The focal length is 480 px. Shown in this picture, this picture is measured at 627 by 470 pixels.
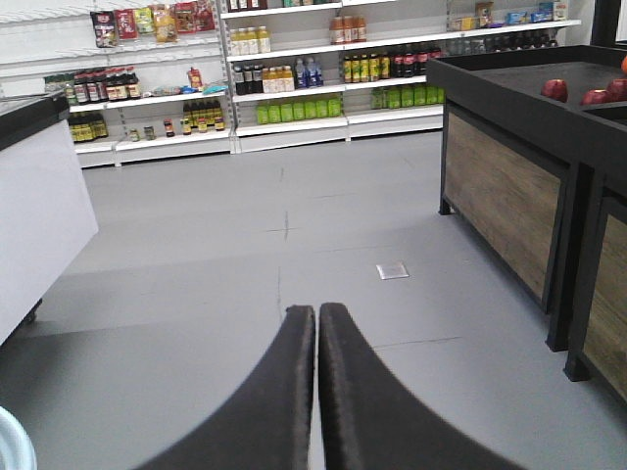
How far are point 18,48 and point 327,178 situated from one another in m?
2.707

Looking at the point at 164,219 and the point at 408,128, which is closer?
the point at 164,219

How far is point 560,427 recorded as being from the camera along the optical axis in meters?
1.244

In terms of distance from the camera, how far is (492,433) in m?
1.250

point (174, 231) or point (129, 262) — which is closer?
point (129, 262)

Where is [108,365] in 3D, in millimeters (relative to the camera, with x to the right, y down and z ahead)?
(-675, 487, 1634)

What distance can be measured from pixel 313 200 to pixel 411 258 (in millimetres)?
931

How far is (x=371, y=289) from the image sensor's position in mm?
1934

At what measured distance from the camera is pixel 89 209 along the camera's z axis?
1.792 m

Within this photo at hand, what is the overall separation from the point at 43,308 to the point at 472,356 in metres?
1.670

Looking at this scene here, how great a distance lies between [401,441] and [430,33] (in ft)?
14.496

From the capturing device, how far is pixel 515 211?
1644mm

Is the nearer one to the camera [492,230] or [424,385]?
[424,385]

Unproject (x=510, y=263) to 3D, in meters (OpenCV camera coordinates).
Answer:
(0.712, 0.157, 1.735)

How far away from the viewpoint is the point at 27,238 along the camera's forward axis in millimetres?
1394

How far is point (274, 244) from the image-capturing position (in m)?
2.398

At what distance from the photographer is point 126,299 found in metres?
2.018
